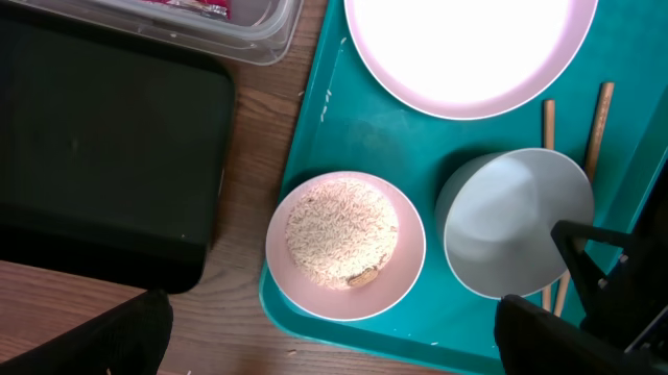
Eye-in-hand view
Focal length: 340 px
In the photo, does the pinkish bowl seen at 356,303 lie right or left of the round pale plate seen at 464,56?

Left

Relative to where the round pale plate seen at 464,56 is in the frame, is the pinkish bowl seen at 356,303 up or down?

Down

Please indicate whether the teal tray seen at 372,136 is to the left or right of the robot's gripper in the image.

Right

Please state whether the round pale plate seen at 464,56 is down or up from the teal tray seen at 372,136 in the image frame.

Up

